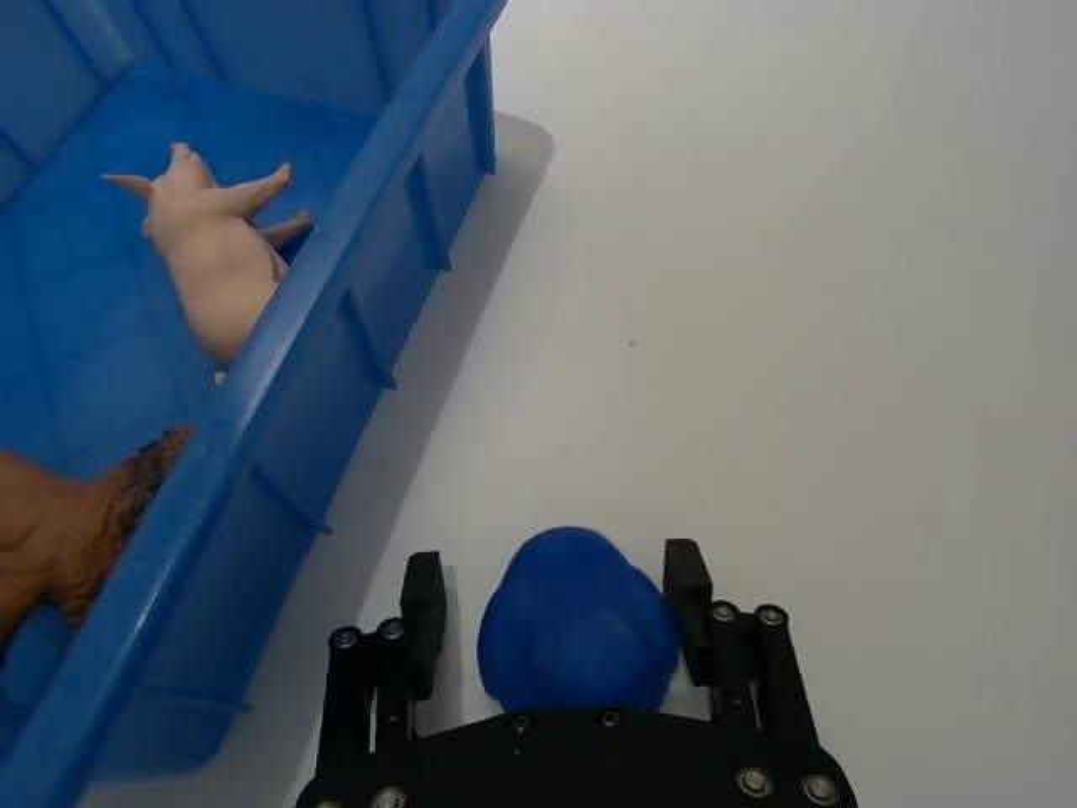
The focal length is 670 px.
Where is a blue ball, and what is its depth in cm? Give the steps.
Pixel: (576, 618)
Edge pixels: (481, 620), (671, 617)
Size in pixels = √((671 − 481)² + (620 − 617)²) = 190 px
Actual size ≈ 4.5 cm
Depth = focal length × actual size / size in pixels = 670 × 4.5 / 190 = 15.9 cm
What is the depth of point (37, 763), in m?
0.098
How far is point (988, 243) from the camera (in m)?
0.228
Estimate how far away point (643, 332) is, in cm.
21.3
